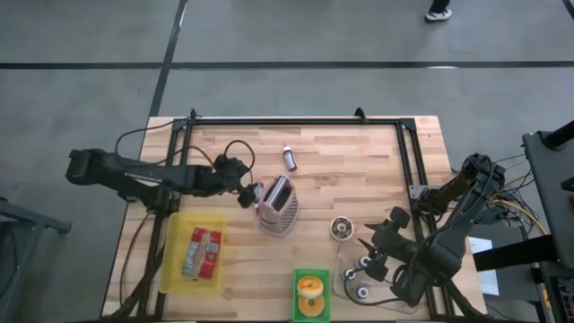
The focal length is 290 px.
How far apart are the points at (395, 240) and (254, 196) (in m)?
0.415
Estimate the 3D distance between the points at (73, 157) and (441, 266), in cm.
86.4
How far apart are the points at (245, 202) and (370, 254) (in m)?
0.387
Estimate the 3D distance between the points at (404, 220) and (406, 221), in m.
0.010
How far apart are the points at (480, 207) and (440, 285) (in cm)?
18.0
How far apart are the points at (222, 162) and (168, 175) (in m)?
0.198
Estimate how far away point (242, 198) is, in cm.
87.6
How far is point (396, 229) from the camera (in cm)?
72.4
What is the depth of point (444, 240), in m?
0.571
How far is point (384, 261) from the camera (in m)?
0.710
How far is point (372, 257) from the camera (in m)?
0.718
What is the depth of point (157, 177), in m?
0.726
